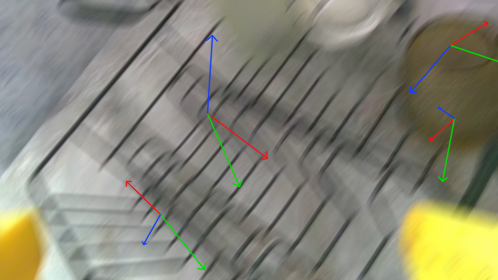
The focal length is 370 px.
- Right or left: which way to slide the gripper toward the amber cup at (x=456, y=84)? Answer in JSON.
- {"result": "right"}
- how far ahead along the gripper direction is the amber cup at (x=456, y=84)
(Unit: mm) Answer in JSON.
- {"result_mm": 128}
